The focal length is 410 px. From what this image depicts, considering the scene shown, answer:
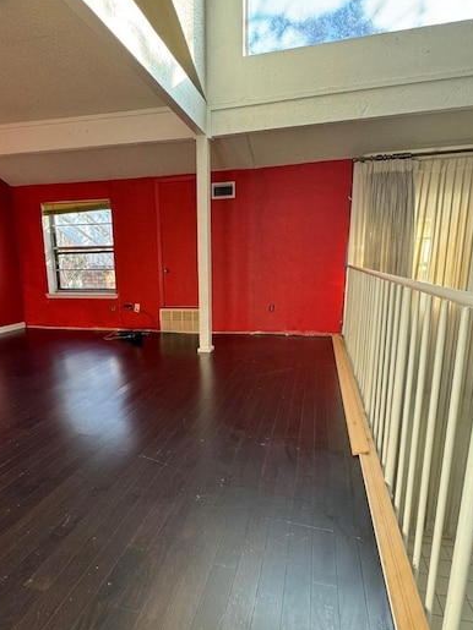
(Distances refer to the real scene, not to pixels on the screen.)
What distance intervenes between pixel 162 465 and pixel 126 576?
0.80 meters

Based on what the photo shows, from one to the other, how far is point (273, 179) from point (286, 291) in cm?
145

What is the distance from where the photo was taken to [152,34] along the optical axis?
3196 millimetres

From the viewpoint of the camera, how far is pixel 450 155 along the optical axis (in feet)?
16.8

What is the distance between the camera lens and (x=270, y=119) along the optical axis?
4.39m

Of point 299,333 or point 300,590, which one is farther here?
point 299,333

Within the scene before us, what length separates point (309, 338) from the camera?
5523 mm

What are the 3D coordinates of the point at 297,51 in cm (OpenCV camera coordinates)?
(53, -245, 425)

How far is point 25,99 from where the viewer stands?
4461 mm

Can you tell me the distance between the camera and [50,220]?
6.29 meters

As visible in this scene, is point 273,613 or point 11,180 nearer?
point 273,613

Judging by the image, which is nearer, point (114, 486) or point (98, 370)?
point (114, 486)

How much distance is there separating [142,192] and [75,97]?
1.61m

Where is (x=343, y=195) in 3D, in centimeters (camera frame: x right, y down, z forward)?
(128, -144, 545)

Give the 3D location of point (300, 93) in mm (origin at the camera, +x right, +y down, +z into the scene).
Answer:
(577, -2087, 4272)

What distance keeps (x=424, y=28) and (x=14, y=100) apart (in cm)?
406

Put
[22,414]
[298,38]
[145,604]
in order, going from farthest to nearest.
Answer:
[298,38]
[22,414]
[145,604]

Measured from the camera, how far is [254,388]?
3.45 metres

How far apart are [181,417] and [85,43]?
3.36m

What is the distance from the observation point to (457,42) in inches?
159

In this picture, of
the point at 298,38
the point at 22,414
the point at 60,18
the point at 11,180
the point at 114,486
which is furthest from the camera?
the point at 11,180

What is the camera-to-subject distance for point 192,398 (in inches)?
125

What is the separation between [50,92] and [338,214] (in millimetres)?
3543
